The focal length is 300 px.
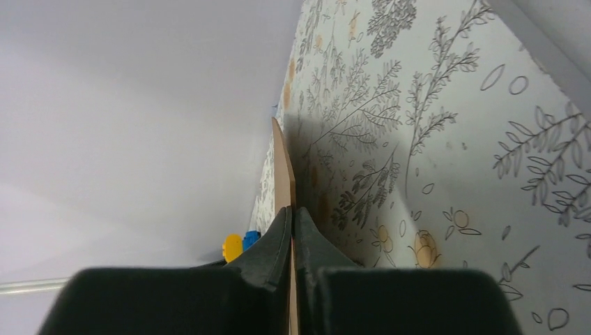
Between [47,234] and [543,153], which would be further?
[47,234]

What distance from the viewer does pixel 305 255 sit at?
0.267 ft

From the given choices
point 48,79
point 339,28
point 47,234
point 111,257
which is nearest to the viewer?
point 339,28

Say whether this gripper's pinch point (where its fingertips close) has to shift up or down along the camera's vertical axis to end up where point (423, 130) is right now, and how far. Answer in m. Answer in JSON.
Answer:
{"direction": "up", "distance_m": 0.038}

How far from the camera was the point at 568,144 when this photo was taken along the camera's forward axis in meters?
0.087

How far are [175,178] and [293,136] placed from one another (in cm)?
33.9

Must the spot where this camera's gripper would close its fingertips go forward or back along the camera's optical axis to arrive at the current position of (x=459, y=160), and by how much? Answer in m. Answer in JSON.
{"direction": "back", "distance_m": 0.024}

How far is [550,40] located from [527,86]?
14 mm

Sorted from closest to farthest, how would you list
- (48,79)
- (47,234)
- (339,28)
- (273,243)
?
(273,243), (339,28), (48,79), (47,234)

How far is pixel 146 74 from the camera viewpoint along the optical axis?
15.91 inches

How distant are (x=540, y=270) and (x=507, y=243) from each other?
12 millimetres

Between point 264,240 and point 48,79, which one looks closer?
point 264,240

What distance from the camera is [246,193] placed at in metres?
0.714

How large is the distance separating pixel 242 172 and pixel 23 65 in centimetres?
37.2

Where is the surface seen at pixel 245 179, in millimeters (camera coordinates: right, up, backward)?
(-116, -19, -666)

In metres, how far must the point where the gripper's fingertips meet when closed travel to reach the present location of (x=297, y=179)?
0.223

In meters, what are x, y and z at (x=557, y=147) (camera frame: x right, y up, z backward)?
(0.078, 0.007, -0.089)

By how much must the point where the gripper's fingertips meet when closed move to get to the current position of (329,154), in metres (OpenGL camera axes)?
(0.028, 0.033, -0.121)

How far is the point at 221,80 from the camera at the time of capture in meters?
0.432

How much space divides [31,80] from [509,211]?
52.3cm

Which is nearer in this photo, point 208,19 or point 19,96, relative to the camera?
point 208,19

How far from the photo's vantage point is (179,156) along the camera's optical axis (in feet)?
1.840

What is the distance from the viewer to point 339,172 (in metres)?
0.249

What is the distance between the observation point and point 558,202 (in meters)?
0.089

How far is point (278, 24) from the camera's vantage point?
1.226ft

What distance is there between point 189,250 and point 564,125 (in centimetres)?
100.6

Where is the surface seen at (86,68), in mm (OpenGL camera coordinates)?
(-272, 131, -383)
